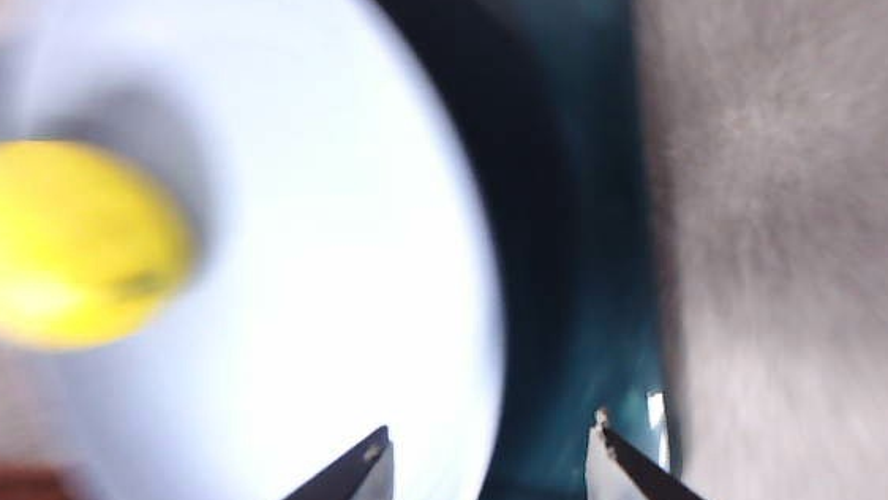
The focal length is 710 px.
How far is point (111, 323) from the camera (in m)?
0.199
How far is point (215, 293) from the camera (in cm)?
21.8
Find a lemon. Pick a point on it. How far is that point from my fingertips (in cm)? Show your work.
Where the fingertips would meet: at (498, 477), depth: about 12.3 cm
Lemon: at (86, 244), depth: about 18.7 cm
Ahead = object depth - fingertip depth = 18.7 - 12.3 = 6.4 cm
Right of the fingertips: about -10.7 cm
Down from the fingertips: about -4.6 cm
Straight-line distance = sqrt(ahead^2 + right^2 + down^2) = sqrt(6.4^2 + (-10.7)^2 + (-4.6)^2) = 13.3 cm
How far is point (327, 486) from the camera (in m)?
0.103
